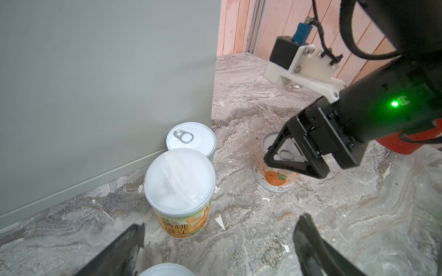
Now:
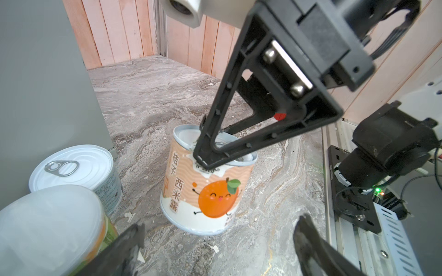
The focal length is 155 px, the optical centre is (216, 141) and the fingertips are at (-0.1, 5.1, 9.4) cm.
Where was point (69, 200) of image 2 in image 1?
[195, 161]
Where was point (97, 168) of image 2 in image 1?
[205, 143]
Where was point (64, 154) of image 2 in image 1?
[184, 126]
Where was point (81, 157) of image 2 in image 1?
[194, 131]
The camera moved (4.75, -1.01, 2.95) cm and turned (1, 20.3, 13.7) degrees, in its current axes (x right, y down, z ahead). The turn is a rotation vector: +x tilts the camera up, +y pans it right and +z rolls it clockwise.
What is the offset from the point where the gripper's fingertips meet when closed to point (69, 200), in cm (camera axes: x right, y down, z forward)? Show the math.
In image 1: (195, 161)
Lens distortion: small
Without the rotation = (195, 161) rotated by (-1, -20.3, -13.7) degrees = (141, 178)
Parallax in x = 141 − 69 = 72 px
Pixels from centre = 141 − 216 = -75 px
Depth = (focal length × move right − pixels from centre × move ahead) ÷ parallax = (155 × 4.75 − (-75) × 2.95) ÷ 72 = (736.25 − (-221.25)) ÷ 72 = 957.5 ÷ 72 = 13.3 cm
Right of the camera ≈ -12.6 cm
Down from the camera ≈ 4.7 cm
Offset = (right, down, depth) − fingertips = (-12.6, 4.7, 13.3) − (-0.1, 5.1, 9.4) = (-12.5, -0.4, 3.9) cm
Would the fingertips close on that exact spot? no
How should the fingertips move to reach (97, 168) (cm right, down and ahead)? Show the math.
In image 1: (205, 143)
Lens distortion: small
Without the rotation = (205, 143) rotated by (-1, -20.3, -13.7) degrees = (148, 156)
Parallax in x = 148 − 97 = 51 px
Pixels from centre = 148 − 216 = -68 px
Depth = (focal length × move right − pixels from centre × move ahead) ÷ parallax = (155 × 4.75 − (-68) × 2.95) ÷ 51 = (736.25 − (-200.6)) ÷ 51 = 936.85 ÷ 51 = 18.4 cm
Right of the camera ≈ -14.1 cm
Down from the camera ≈ 2.9 cm
Offset = (right, down, depth) − fingertips = (-14.1, 2.9, 18.4) − (-0.1, 5.1, 9.4) = (-14.0, -2.2, 9.0) cm
Would the fingertips close on that exact spot? no
